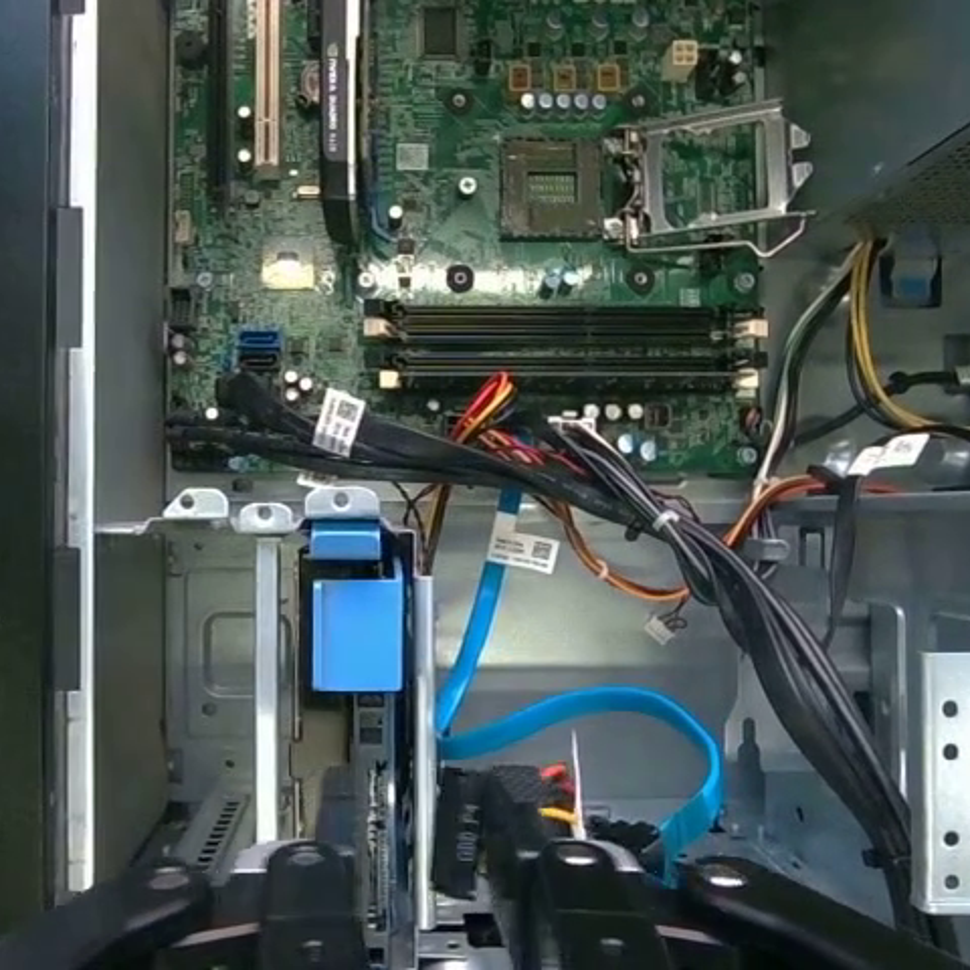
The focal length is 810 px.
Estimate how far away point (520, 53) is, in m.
0.336
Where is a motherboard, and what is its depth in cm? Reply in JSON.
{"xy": [431, 197], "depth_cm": 33.5}
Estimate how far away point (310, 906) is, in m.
0.100
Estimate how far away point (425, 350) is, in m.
0.327
